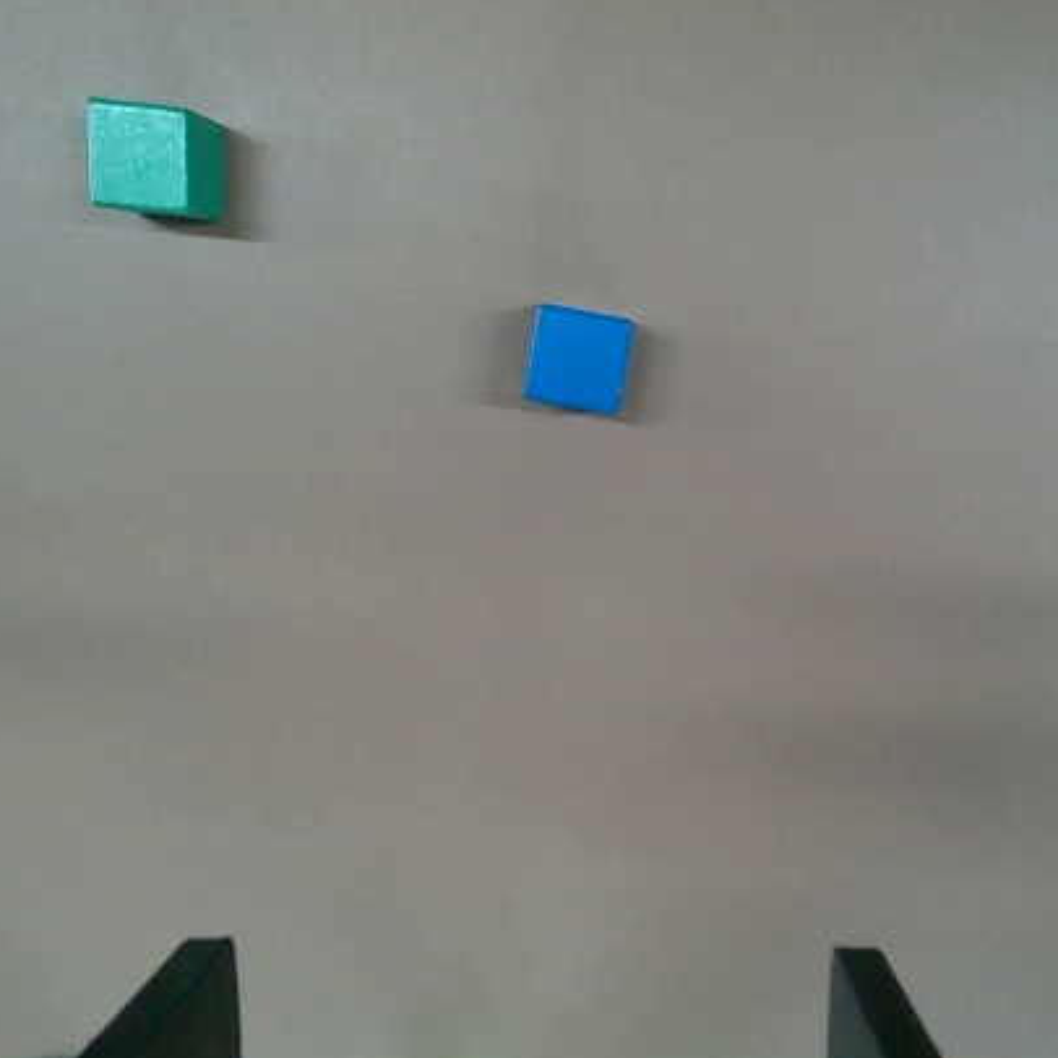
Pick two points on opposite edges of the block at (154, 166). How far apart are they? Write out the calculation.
Real size: about 5.0 cm
Edge pixels: (150, 212), (161, 106)
Size in the image = sqrt((161 - 150)^2 + (212 - 106)^2) = 107 px
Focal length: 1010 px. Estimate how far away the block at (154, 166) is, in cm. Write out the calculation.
Distance = focal length * real size / size in the image = 1010 * 5.0 / 107 = 47.2 cm
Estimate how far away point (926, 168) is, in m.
0.546
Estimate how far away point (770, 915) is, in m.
0.678
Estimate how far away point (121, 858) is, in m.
0.660
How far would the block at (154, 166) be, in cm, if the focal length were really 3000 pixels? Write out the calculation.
Distance = focal length * real size / size in the image = 3000 * 5.0 / 107 = 140.2 cm
